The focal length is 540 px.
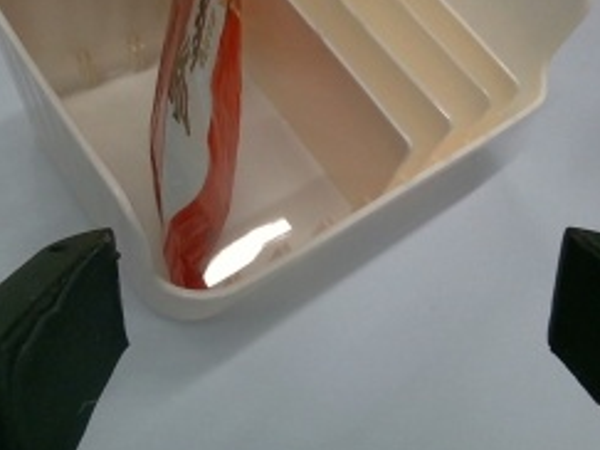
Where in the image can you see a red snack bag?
(196,112)

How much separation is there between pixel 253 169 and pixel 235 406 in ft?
0.347

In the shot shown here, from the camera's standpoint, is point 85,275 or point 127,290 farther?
point 127,290

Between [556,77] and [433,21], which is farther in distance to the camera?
[556,77]

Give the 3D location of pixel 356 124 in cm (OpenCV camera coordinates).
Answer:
(2.3, -4.1, 22.1)

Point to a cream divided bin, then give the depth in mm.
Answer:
(450, 149), 234 mm

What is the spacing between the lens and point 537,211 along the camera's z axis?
0.298 meters

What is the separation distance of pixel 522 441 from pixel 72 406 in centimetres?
21.7

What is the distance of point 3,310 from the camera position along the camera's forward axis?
0.223 ft

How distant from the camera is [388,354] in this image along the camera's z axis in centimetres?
23.4

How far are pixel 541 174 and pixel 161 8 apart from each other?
225 mm

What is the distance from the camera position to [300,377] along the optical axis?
8.60 inches

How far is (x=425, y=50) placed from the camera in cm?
23.7

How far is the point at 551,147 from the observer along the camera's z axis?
325 millimetres

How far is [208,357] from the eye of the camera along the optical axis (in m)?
0.211

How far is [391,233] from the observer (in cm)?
26.2

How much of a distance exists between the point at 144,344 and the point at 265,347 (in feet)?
0.158

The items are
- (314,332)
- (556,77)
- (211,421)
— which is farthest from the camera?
(556,77)

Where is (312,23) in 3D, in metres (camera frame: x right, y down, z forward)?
(0.005, -0.081, 0.216)
